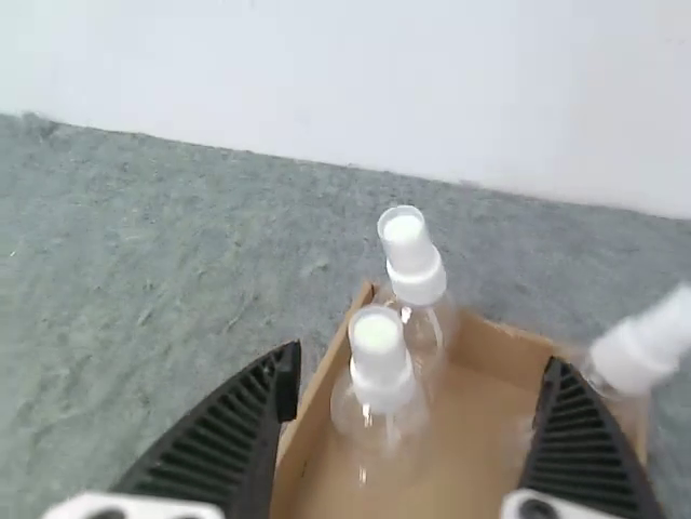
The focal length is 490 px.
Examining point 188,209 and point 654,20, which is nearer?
point 654,20

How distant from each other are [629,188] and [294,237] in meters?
0.313

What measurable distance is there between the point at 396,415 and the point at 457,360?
13.1 centimetres

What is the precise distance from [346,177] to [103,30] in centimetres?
26.5

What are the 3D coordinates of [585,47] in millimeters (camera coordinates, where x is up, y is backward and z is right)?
(161, -369, 174)

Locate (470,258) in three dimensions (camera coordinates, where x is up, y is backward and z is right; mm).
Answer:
(1, -421, 100)

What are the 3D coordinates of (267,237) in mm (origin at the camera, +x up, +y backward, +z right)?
(21, -435, -79)

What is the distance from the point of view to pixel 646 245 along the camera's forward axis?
42.7 centimetres

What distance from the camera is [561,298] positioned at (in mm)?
392

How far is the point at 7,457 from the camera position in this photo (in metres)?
0.302

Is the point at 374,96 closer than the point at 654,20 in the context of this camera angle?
No

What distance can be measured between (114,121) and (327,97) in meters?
0.249

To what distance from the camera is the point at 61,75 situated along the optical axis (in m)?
0.504

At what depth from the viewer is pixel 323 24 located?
0.406m

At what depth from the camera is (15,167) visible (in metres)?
0.490

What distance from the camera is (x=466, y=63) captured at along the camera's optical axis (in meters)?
0.403

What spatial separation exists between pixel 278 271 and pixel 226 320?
0.061 metres

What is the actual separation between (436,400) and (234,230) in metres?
0.231

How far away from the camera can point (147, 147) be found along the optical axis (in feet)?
1.690

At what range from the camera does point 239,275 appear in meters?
0.404
